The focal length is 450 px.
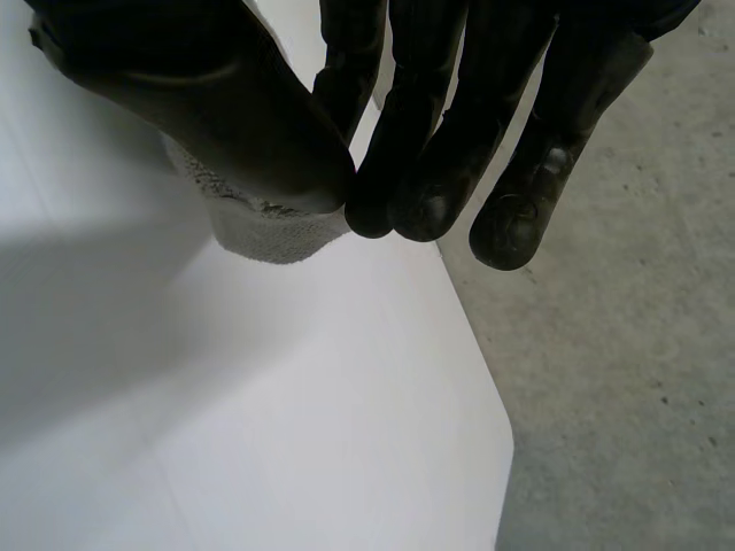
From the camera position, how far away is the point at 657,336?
593mm

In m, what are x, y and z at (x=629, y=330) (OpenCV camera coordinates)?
(0.359, 0.078, 0.605)

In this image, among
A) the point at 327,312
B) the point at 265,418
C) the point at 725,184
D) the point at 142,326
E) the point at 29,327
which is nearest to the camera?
the point at 29,327

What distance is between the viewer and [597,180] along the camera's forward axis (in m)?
0.587

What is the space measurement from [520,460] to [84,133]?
28.00 inches

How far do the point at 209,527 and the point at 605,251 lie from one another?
1.878 ft

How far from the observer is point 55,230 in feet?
0.657

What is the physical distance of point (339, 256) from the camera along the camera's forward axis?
421 mm

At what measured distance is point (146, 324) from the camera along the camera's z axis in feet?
0.732

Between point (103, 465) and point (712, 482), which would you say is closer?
point (103, 465)

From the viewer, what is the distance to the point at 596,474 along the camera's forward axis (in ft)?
2.160

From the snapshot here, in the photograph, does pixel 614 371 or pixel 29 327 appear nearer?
pixel 29 327

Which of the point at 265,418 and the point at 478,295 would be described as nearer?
the point at 265,418

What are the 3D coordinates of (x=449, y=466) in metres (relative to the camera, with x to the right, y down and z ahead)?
(0.087, 0.196, 0.454)

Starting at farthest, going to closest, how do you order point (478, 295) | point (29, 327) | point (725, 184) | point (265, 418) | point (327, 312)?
point (478, 295), point (725, 184), point (327, 312), point (265, 418), point (29, 327)

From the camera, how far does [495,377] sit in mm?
692

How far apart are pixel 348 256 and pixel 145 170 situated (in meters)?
0.213

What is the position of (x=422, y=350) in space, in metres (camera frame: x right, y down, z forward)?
(0.064, 0.087, 0.499)

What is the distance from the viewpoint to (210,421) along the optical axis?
9.19 inches

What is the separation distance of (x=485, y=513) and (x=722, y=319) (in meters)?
0.382

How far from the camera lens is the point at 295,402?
0.294 m

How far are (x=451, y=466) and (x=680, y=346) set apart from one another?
360mm

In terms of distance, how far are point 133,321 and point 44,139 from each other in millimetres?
95
